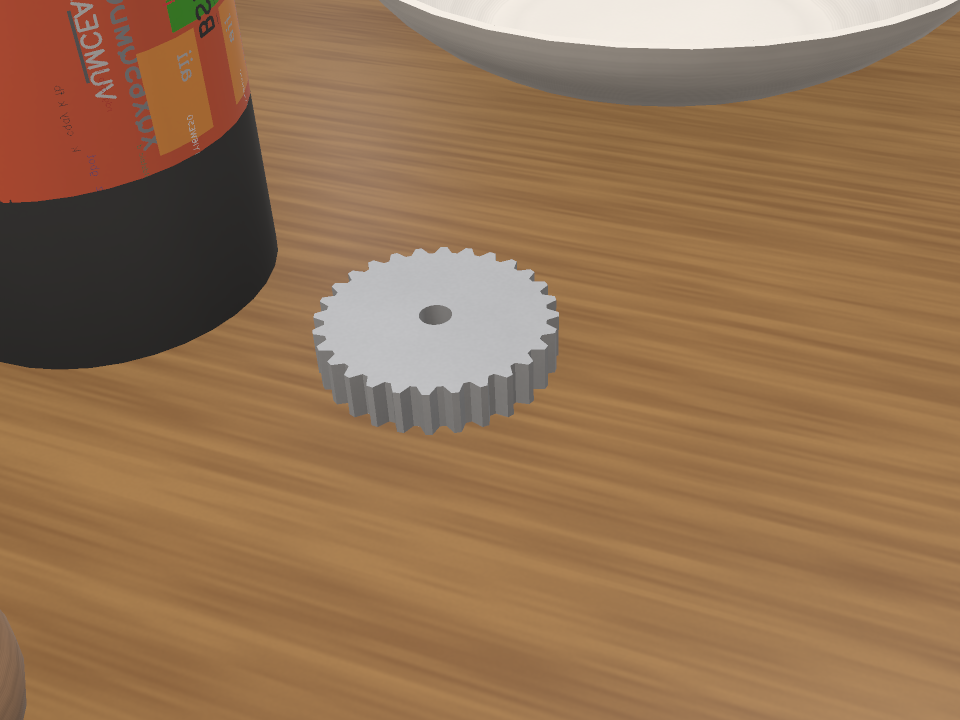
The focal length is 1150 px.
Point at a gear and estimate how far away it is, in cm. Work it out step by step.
Pixel: (433, 347)
Edge pixels: (315, 347), (558, 334)
Size in the image = sqrt((558 - 315)^2 + (347 - 334)^2) = 243 px
Physical size: about 4.7 cm
Depth = focal length * physical size / size in the image = 1150 * 4.7 / 243 = 22.2 cm
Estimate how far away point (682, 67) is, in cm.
26.5
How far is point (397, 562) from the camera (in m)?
0.193
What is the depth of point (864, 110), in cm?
31.3
